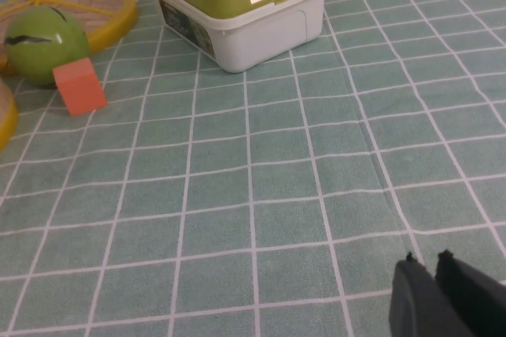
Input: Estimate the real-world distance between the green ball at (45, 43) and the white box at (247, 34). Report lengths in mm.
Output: 192 mm
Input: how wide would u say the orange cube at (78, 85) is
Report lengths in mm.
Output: 37 mm
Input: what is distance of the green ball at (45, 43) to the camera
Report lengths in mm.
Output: 426 mm
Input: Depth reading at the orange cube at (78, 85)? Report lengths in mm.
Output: 409 mm
